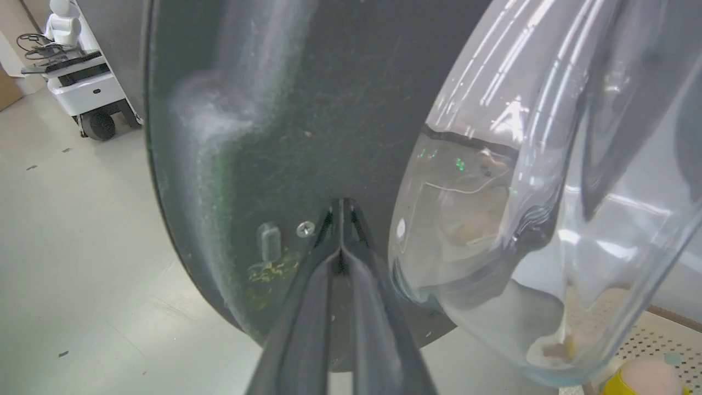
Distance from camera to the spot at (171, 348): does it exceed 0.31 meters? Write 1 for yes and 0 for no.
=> 1
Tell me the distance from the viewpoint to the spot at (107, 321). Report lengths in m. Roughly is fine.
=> About 0.64 meters.
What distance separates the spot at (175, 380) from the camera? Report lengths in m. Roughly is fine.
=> About 0.54 meters.
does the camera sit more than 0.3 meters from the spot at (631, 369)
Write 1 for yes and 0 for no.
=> 1
